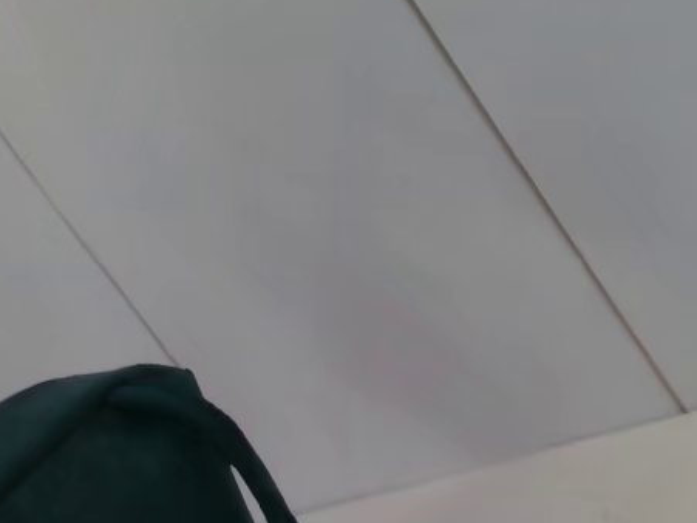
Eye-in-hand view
Query: The spot at <509, 254> is less than 30 centimeters from camera, true? Answer yes or no.
Result: No.
Query: Estimate the real-world distance between the spot at <509, 254> and the spot at <350, 93>.
Result: 12.4 centimeters.
Query: How far away does the spot at <360, 78> sit from the point where this was shot?
Result: 50.6 centimeters.
